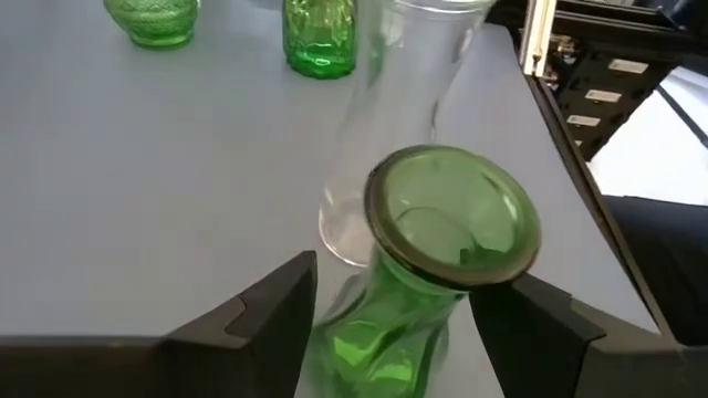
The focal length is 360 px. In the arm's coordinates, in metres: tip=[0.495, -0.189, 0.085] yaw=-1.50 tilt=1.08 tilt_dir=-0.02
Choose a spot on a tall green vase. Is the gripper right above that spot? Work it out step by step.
Tall green vase: pixel (426, 275)
Where the gripper would land: (390, 265)
Offset right in the picture ≈ 0.001 m
Offset up in the picture ≈ -0.021 m
Picture right, in the arm's axes = (cos(yaw), sin(yaw)) = (cos(-1.50), sin(-1.50)) = (0.071, -0.997)
Picture up, in the arm's axes = (-sin(yaw), cos(yaw)) = (0.997, 0.071)
Move = offset right × picture right + offset up × picture up = 0.001 × (0.071, -0.997) + (-0.021) × (0.997, 0.071) = (-0.021, -0.002) m
New position = tip + move = (0.495, -0.189) + (-0.021, -0.002) = (0.474, -0.191) m
Distance to move = √((-0.021)² + (-0.002)²) = 0.021 m
Lined up (within 0.02 m)? 0.021 ≥ 0.02, so no
